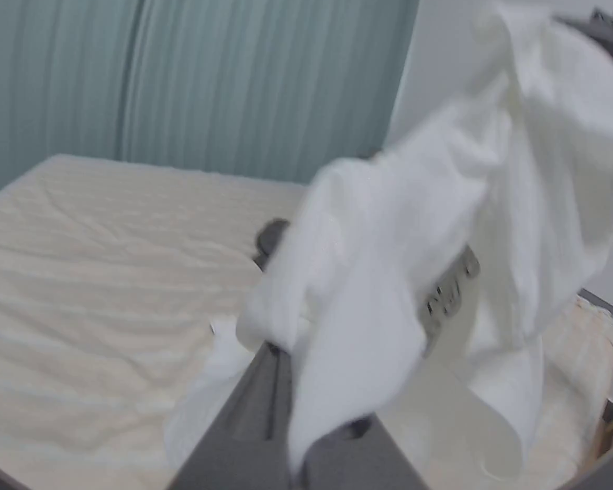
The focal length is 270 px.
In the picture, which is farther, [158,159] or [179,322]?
[158,159]

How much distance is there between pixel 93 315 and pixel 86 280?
0.093m

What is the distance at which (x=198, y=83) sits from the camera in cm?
116.8

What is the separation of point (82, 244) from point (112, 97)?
1.023m

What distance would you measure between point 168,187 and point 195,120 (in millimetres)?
599

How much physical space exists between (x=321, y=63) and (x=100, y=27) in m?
1.251

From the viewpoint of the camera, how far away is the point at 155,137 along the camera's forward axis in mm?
1212

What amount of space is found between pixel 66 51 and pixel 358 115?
180.2 centimetres

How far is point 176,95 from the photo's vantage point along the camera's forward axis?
1.152 m

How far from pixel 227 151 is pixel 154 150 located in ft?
1.337

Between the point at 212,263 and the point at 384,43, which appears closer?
the point at 212,263

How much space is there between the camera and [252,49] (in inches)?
46.94

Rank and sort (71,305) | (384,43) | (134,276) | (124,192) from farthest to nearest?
(384,43)
(124,192)
(134,276)
(71,305)

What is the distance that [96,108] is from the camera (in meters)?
1.004

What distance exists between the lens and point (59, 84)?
0.859 meters

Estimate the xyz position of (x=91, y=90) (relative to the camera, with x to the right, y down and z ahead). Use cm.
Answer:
(-106.1, -71.1, 95.0)

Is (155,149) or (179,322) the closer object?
(179,322)

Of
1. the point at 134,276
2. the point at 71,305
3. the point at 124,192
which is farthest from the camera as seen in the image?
the point at 124,192

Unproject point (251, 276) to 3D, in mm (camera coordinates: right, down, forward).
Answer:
(-116, 69, 571)

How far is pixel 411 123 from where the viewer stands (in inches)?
66.66

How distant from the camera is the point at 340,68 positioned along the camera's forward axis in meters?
1.471

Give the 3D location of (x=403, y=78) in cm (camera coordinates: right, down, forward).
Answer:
(74.2, -120.2, 169.5)

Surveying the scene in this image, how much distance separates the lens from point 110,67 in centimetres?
93.1
